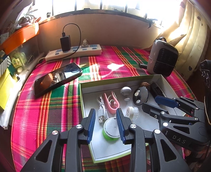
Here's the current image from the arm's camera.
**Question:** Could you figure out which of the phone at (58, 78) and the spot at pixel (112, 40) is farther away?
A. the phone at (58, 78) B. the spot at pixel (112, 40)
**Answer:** B. the spot at pixel (112, 40)

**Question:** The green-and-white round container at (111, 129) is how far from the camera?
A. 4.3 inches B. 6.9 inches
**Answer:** A. 4.3 inches

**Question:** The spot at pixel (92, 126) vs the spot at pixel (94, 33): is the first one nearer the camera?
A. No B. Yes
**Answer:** B. Yes

